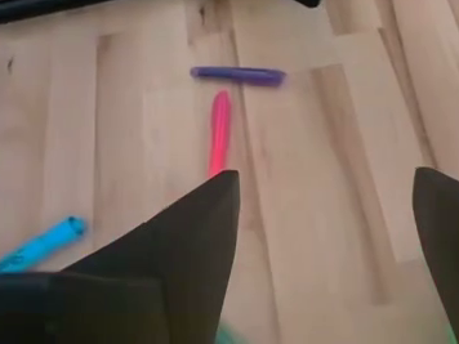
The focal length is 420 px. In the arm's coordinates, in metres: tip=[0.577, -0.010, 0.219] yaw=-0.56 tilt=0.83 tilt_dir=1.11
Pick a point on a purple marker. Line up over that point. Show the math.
Purple marker: pixel (237, 75)
Spot straight below the gripper: (336, 274)
Gap right in the image ≈ -0.082 m
Gap up in the image ≈ 0.170 m
Image right, in the arm's axes = (cos(yaw), sin(yaw)) = (cos(-0.56), sin(-0.56)) = (0.847, -0.531)
Image up, in the arm's axes = (-sin(yaw), cos(yaw)) = (0.531, 0.847)
Move = gap right × image right + gap up × image up = -0.082 × (0.847, -0.531) + 0.170 × (0.531, 0.847) = (0.021, 0.188) m
Target = tip + move = (0.577, -0.010) + (0.021, 0.188) = (0.598, 0.178) m
Length of the move = √(0.021² + 0.188²) = 0.189 m
Lined up before moving (within 0.02 m)? 0.189 ≥ 0.02, so no
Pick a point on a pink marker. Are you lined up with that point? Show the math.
Pink marker: pixel (218, 133)
Spot straight below the gripper: (336, 274)
Gap right in the image ≈ -0.096 m
Gap up in the image ≈ 0.114 m
Image right, in the arm's axes = (cos(yaw), sin(yaw)) = (cos(-0.56), sin(-0.56)) = (0.847, -0.531)
Image up, in the arm's axes = (-sin(yaw), cos(yaw)) = (0.531, 0.847)
Move = gap right × image right + gap up × image up = -0.096 × (0.847, -0.531) + 0.114 × (0.531, 0.847) = (-0.021, 0.148) m
Target = tip + move = (0.577, -0.010) + (-0.021, 0.148) = (0.556, 0.138) m
Length of the move = √((-0.021)² + 0.148²) = 0.149 m
Lined up (within 0.02 m)? 0.149 ≥ 0.02, so no
